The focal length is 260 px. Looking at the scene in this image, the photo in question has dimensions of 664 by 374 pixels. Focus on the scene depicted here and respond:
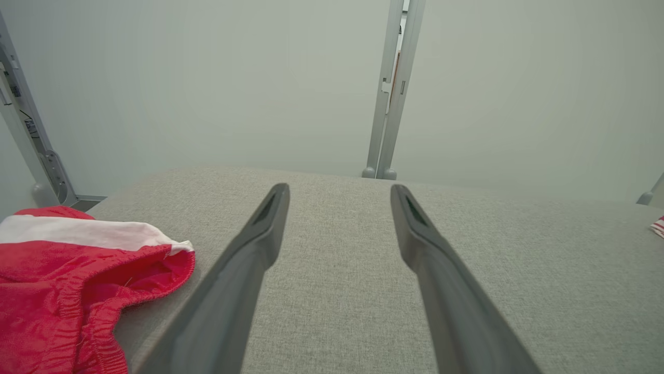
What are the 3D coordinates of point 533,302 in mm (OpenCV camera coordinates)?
(199, 122, 241)

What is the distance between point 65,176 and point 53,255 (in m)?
0.900

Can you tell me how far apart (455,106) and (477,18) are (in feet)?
0.699

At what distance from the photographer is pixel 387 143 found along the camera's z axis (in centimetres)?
76.1

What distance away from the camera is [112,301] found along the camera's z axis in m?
0.174

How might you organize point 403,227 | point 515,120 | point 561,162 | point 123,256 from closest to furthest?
point 403,227
point 123,256
point 515,120
point 561,162

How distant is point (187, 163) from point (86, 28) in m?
0.418

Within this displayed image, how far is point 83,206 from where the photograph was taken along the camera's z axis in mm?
823

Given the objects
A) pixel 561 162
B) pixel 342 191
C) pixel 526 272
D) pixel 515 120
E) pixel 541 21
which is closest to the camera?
pixel 526 272

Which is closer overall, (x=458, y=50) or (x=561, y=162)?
(x=458, y=50)

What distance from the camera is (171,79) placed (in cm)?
67.5

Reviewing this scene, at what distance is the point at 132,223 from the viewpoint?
0.245 m

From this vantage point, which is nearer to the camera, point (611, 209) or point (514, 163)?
point (611, 209)

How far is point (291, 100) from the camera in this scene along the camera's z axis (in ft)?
2.307

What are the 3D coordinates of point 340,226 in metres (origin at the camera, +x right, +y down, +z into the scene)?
(0.011, 0.060, 0.323)

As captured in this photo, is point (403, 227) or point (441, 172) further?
point (441, 172)

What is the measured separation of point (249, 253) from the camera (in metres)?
0.073

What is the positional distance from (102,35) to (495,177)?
3.903ft

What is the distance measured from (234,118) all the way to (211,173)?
334 millimetres

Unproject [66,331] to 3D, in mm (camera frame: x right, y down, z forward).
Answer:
(-180, 104, 159)

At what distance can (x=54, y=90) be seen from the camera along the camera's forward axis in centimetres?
68.2

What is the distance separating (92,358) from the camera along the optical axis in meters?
0.162

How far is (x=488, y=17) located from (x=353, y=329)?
749 millimetres
